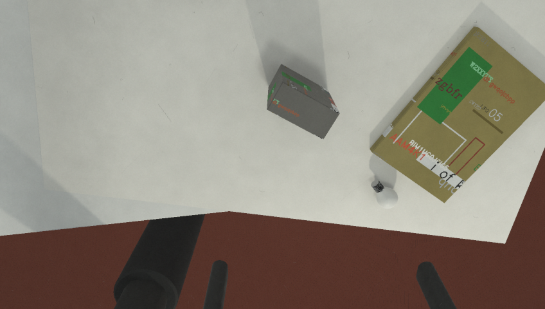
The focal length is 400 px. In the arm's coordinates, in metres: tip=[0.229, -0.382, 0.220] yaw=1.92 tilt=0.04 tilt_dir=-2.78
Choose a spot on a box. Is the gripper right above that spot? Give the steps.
Box: at (301, 102)
Where the gripper would land: (294, 106)
Gap right in the picture ≈ 0.007 m
Gap up in the picture ≈ 0.004 m
Picture right, in the arm's axes = (cos(yaw), sin(yaw)) = (cos(1.92), sin(1.92)) = (-0.342, 0.940)
Picture up, in the arm's axes = (-sin(yaw), cos(yaw)) = (-0.940, -0.342)
Move = gap right × picture right + gap up × picture up = 0.007 × (-0.342, 0.940) + 0.004 × (-0.940, -0.342) = (-0.006, 0.005) m
New position = tip + move = (0.229, -0.382) + (-0.006, 0.005) = (0.223, -0.377) m
Length of the move = √((-0.006)² + 0.005²) = 0.008 m
Lined up (within 0.02 m)? 0.008 < 0.02, so yes
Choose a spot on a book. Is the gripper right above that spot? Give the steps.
Book: at (461, 116)
Where the gripper would land: (294, 106)
Gap right in the picture ≈ 0.199 m
Gap up in the picture ≈ -0.034 m
Picture right, in the arm's axes = (cos(yaw), sin(yaw)) = (cos(1.92), sin(1.92)) = (-0.342, 0.940)
Picture up, in the arm's axes = (-sin(yaw), cos(yaw)) = (-0.940, -0.342)
Move = gap right × picture right + gap up × picture up = 0.199 × (-0.342, 0.940) + (-0.034) × (-0.940, -0.342) = (-0.036, 0.199) m
New position = tip + move = (0.229, -0.382) + (-0.036, 0.199) = (0.193, -0.183) m
Length of the move = √((-0.036)² + 0.199²) = 0.202 m
Lined up (within 0.02 m)? 0.202 ≥ 0.02, so no
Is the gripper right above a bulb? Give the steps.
Bulb: at (384, 195)
Where the gripper would land: (294, 106)
Gap right in the picture ≈ 0.118 m
Gap up in the picture ≈ -0.132 m
Picture right, in the arm's axes = (cos(yaw), sin(yaw)) = (cos(1.92), sin(1.92)) = (-0.342, 0.940)
Picture up, in the arm's axes = (-sin(yaw), cos(yaw)) = (-0.940, -0.342)
Move = gap right × picture right + gap up × picture up = 0.118 × (-0.342, 0.940) + (-0.132) × (-0.940, -0.342) = (0.084, 0.156) m
New position = tip + move = (0.229, -0.382) + (0.084, 0.156) = (0.313, -0.226) m
Length of the move = √(0.084² + 0.156²) = 0.177 m
Lined up (within 0.02 m)? 0.177 ≥ 0.02, so no
